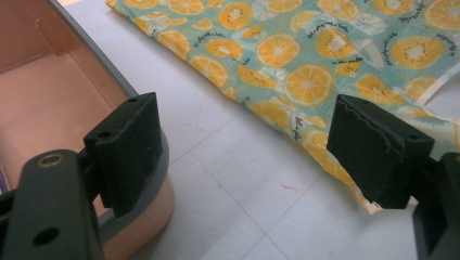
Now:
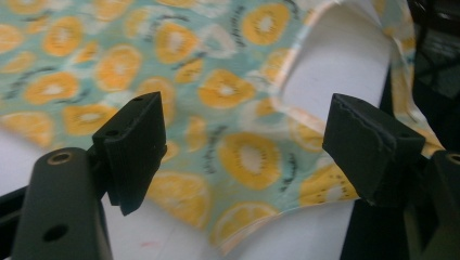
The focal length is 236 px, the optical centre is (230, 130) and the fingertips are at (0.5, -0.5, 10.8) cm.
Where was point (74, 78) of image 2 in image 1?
[239, 47]
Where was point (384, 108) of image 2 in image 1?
out of view
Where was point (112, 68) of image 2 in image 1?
[271, 49]
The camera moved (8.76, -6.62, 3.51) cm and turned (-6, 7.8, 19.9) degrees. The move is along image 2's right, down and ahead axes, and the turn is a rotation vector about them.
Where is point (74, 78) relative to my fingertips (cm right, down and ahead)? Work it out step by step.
Match in image 1: (239, 47)
Lens distortion: small
Without the rotation = (239, 47) rotated by (6, -7.8, -19.9) degrees = (172, 25)
Disparity in x = 172 − 74 = 98 px
Pixels from centre = 172 − 230 = -58 px
Depth = (focal length × move right − pixels from centre × move ahead) ÷ disparity = (236 × 8.76 − (-58) × 3.51) ÷ 98 = (2067.36 − (-203.58)) ÷ 98 = 2270.94 ÷ 98 = 23.2 cm
Right of the camera ≈ -15.5 cm
Down from the camera ≈ -5.1 cm
From the fingertips = (right, down, depth) − fingertips = (-15.5, -5.1, 23.2) − (0.5, -0.5, 10.8) = (-16.0, -4.6, 12.4) cm
Between the fingers? no
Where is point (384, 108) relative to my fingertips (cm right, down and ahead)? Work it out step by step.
Match in image 1: out of view, so can't triangulate
Estimated depth ≈ 20.6 cm
Right of the camera ≈ 13.6 cm
Down from the camera ≈ -1.9 cm
From the fingertips = (right, down, depth) − fingertips = (13.6, -1.9, 20.6) − (0.5, -0.5, 10.8) = (13.1, -1.4, 9.8) cm
Between the fingers? no
